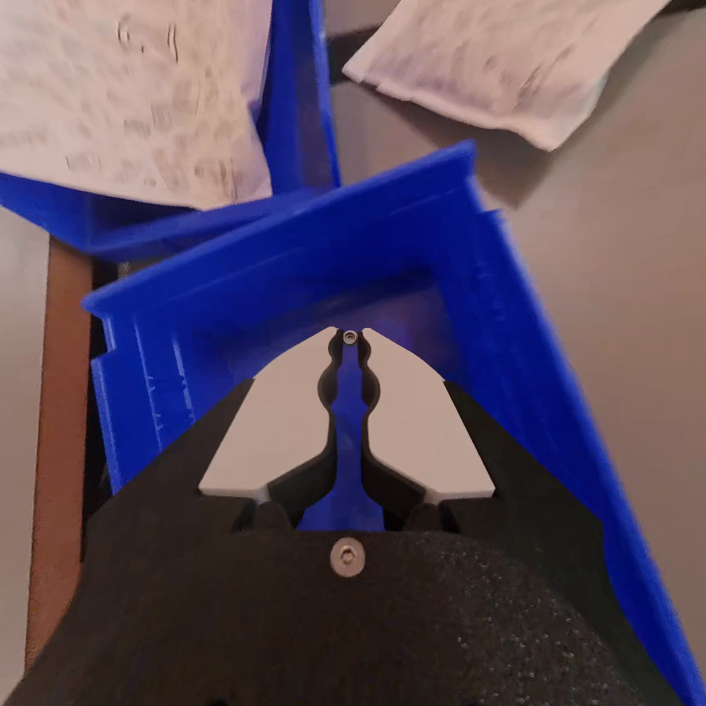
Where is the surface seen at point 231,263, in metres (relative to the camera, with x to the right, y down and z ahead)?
(-0.067, -0.050, 0.164)

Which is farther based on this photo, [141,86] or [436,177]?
[141,86]

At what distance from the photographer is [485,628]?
42 mm

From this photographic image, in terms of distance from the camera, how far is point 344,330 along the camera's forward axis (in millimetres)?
238

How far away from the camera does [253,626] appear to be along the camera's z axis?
41mm

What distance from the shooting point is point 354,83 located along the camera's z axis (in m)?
0.26

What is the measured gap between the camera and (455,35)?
0.21 m

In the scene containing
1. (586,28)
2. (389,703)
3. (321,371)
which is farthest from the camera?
(586,28)

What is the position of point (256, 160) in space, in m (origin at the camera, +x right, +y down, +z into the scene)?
(-0.072, -0.145, 0.223)

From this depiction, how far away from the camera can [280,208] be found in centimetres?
20.3

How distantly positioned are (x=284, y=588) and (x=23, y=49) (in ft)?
1.09

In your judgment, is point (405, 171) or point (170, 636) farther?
point (405, 171)

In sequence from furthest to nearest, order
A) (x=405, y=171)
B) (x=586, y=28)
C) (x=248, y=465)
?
(x=586, y=28) > (x=405, y=171) > (x=248, y=465)

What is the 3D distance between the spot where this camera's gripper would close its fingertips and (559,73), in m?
0.20

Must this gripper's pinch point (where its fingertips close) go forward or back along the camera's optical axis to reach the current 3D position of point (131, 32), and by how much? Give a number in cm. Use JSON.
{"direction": "forward", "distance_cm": 7.2}

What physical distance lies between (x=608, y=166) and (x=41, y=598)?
0.50m

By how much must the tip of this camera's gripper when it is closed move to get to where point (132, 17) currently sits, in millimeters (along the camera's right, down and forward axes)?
(-161, -237, 73)

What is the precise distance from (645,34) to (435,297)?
24.3cm

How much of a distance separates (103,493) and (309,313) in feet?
0.72

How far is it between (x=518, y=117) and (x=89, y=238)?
0.32 m

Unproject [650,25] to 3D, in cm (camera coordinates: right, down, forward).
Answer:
(21.8, -23.9, 21.7)

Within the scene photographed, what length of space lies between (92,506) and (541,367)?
0.32 meters

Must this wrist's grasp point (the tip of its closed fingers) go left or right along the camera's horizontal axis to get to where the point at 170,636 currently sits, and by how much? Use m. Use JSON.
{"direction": "left", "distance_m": 0.024}

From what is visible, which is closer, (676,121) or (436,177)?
(436,177)

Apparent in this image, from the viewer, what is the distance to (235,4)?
0.22m

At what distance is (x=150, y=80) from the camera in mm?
214

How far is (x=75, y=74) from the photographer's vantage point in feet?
0.65
